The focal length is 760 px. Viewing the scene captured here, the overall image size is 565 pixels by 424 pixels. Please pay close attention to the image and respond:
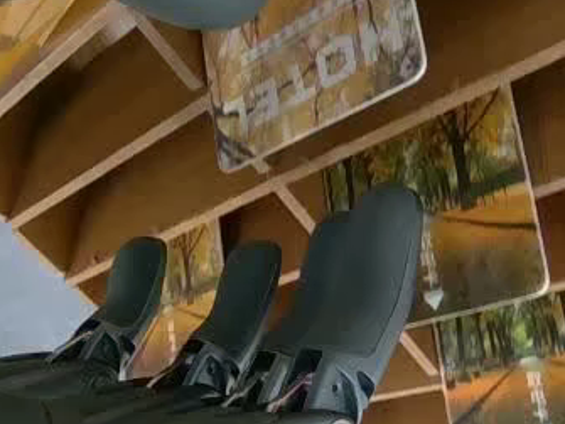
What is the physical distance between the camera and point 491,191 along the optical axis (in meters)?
0.163

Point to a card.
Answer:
(314, 5)

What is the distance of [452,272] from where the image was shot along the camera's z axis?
6.67 inches

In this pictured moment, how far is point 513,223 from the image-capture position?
0.160 meters

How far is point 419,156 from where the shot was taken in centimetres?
17.7
